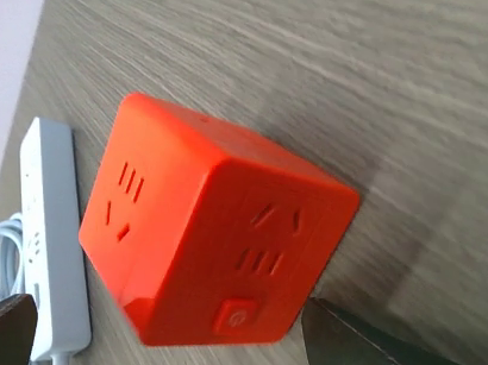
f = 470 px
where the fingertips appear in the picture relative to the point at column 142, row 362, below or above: above
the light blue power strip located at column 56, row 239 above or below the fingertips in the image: above
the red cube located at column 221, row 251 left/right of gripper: right
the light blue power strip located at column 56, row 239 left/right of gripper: left
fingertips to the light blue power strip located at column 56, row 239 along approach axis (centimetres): 12
